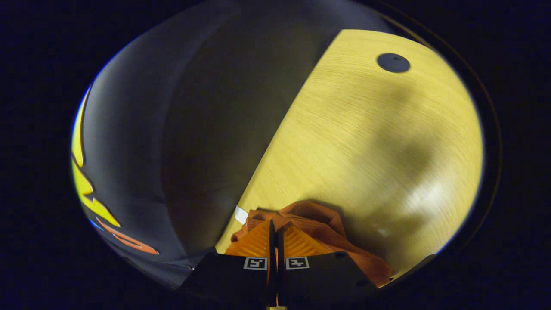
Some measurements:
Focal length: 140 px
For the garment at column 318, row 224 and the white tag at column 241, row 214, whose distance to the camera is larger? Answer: white tag
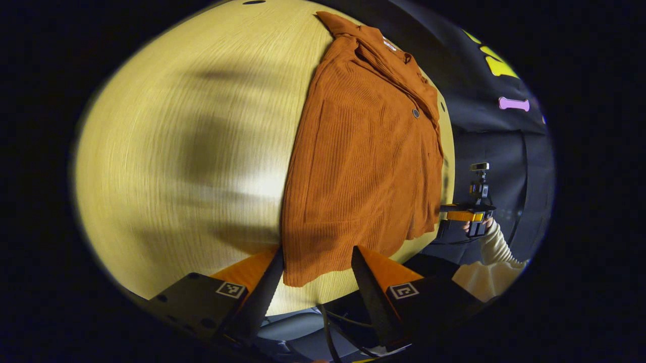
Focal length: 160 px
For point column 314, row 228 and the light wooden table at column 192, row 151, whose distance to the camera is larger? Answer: point column 314, row 228
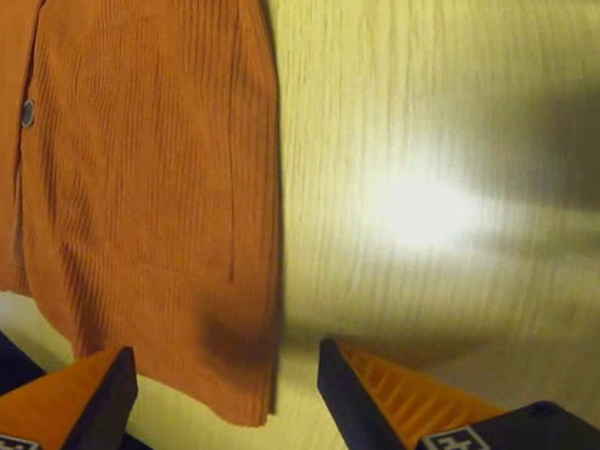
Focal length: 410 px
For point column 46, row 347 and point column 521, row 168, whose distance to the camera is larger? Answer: point column 46, row 347
